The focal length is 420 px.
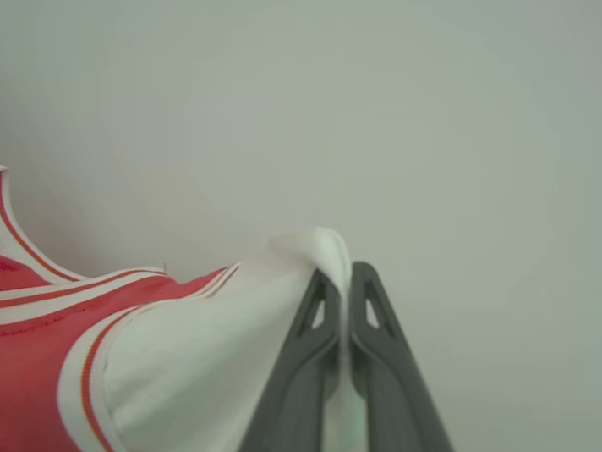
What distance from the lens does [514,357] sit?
25.7 cm

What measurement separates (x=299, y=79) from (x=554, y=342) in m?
0.233

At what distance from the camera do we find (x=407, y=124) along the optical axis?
24.8 cm

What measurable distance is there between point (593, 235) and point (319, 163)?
172 millimetres

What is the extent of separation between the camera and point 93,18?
11.65 inches

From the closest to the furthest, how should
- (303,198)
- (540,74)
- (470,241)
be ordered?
(540,74) < (470,241) < (303,198)

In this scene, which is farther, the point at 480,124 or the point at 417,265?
the point at 417,265

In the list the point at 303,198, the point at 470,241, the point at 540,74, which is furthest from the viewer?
the point at 303,198

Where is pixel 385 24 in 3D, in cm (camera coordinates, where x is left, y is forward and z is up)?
(-4.9, 24.0, 11.6)

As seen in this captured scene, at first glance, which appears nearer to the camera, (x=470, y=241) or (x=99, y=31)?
(x=470, y=241)

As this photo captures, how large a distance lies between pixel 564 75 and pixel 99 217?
328 mm

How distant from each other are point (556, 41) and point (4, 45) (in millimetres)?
371

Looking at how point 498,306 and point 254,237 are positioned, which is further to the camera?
point 254,237

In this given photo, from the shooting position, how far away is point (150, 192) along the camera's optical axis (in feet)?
1.022

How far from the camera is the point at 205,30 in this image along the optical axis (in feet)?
0.899

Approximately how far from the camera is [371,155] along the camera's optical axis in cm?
25.8

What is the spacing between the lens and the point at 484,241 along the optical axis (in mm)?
248

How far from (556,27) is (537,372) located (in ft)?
0.687

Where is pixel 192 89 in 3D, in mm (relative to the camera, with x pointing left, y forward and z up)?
(71, 285, 90)

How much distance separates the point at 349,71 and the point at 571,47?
123 mm

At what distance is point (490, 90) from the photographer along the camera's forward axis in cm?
23.0

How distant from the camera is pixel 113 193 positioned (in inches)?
12.65

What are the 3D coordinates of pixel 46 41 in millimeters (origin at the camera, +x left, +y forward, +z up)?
(178, 311, 129)
